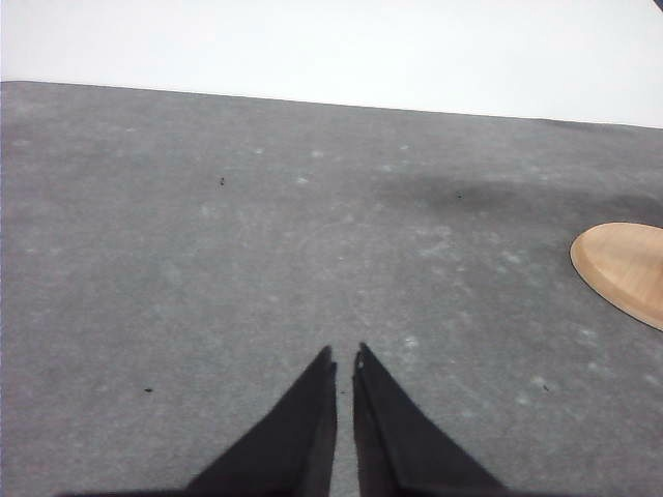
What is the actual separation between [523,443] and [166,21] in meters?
0.655

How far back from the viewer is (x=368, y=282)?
34.4 cm

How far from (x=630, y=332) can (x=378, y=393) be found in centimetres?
29.8

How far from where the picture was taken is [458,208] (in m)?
0.459

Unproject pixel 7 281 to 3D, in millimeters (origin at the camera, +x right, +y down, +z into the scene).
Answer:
(-217, 22, 304)

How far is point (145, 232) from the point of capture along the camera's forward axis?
36.9cm

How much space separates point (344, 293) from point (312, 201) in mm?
137

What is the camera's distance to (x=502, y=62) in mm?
702

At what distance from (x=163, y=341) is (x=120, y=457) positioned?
0.241 ft

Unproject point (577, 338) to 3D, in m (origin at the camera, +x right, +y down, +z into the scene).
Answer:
(0.155, 0.060, 0.316)

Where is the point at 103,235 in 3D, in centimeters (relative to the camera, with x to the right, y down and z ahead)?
(-18.3, -0.9, 35.8)

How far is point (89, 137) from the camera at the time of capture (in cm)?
51.1

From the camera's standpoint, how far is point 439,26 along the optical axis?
66.9cm

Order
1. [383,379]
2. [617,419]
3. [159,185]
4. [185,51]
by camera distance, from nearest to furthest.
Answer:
1. [383,379]
2. [617,419]
3. [159,185]
4. [185,51]

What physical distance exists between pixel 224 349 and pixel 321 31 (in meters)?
0.529

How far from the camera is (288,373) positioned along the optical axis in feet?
0.868

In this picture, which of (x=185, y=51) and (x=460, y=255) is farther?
(x=185, y=51)

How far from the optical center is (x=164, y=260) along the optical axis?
0.340 m

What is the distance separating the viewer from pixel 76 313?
0.287 meters

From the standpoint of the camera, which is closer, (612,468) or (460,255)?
(612,468)

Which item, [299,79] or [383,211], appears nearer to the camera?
[383,211]

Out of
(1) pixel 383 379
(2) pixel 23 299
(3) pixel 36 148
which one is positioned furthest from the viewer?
(3) pixel 36 148

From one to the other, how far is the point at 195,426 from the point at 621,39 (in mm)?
778
